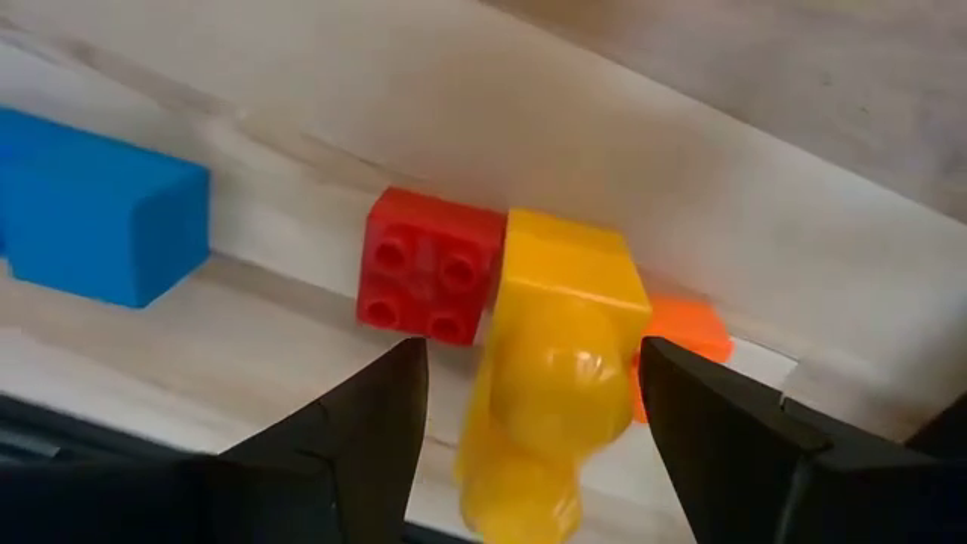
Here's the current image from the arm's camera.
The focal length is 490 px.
Operator: Give the horizontal offset in the image from the fingertips to the blue block located at [101, 198]. Report lengths in centimeters. Format: JSON Use signs: + is right.
Robot: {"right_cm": -9.6}
Operator: Give the horizontal offset in the image from the fingertips to the small orange block located at [686, 324]. Report lengths in centimeters. Format: JSON Positive means right.
Robot: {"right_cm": 4.2}
Operator: What's the vertical misalignment between the gripper heading and the blue block located at [101, 198], seen in the wrist cam? Report lengths in centimeters. Format: JSON Use signs: + is up.
Robot: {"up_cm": 3.4}
Operator: Would moving the gripper 4.3 centimetres in its pointing direction leave it still before the small orange block located at [686, 324]? Format: JSON
Robot: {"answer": false}
Operator: How much reach is still needed along the approach axis to get level with the blue block located at [101, 198]? Report lengths in centimeters. Format: JSON
Robot: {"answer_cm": 1.0}
